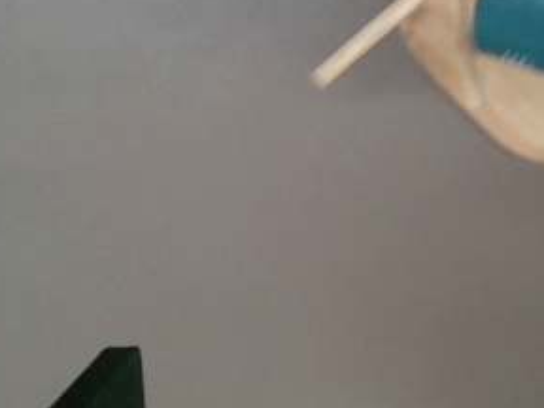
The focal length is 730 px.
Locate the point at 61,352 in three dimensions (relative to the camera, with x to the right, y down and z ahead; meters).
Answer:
(-0.182, 0.129, 0.713)

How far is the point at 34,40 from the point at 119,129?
0.332ft

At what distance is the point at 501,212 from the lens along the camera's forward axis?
0.595 metres

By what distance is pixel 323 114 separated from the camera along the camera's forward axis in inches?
23.87

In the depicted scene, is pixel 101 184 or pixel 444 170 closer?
pixel 444 170

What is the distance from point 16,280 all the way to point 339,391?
30.1 cm

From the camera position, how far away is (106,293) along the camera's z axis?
68.9cm

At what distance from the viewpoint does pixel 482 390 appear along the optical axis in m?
0.640

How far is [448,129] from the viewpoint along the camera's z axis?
587 millimetres

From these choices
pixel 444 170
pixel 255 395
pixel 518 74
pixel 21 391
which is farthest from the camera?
pixel 21 391

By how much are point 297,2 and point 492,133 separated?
0.624ft

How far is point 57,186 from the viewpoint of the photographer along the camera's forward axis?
672 mm

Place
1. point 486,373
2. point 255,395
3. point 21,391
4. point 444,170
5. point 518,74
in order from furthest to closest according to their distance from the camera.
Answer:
point 21,391 > point 255,395 > point 486,373 > point 444,170 > point 518,74

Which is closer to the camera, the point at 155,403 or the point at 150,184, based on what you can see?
the point at 150,184

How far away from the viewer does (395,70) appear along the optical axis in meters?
0.584

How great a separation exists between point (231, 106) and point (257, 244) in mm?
120

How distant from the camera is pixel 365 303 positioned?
641 mm

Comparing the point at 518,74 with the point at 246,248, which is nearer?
the point at 518,74

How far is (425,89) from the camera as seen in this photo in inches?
22.95

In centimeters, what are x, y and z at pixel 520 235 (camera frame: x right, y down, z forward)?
(20.8, 2.7, 59.7)

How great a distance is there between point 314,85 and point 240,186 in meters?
0.107

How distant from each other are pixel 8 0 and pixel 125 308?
11.03 inches

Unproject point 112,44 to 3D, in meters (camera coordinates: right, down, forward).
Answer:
(-0.130, -0.134, 0.629)
